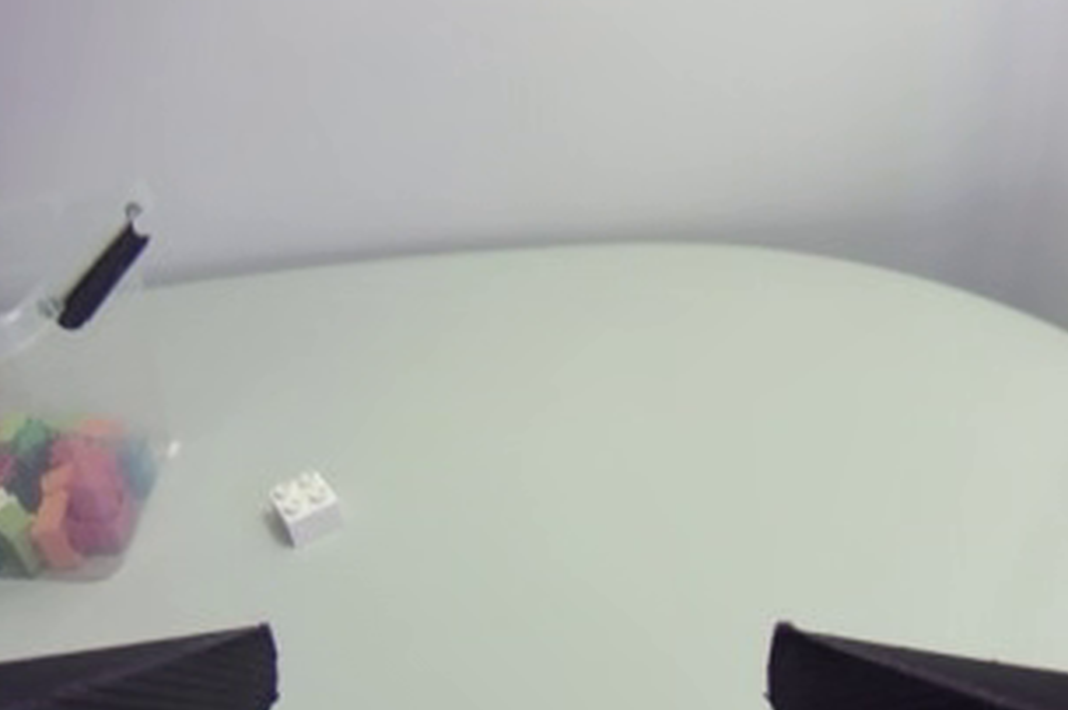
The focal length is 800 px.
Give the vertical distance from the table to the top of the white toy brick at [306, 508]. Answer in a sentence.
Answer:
Measured up from the table, the highest point of the white toy brick at [306, 508] is at 23 millimetres.
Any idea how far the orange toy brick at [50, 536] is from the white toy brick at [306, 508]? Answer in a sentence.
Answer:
The 3D distance between the orange toy brick at [50, 536] and the white toy brick at [306, 508] comes to 149 millimetres.
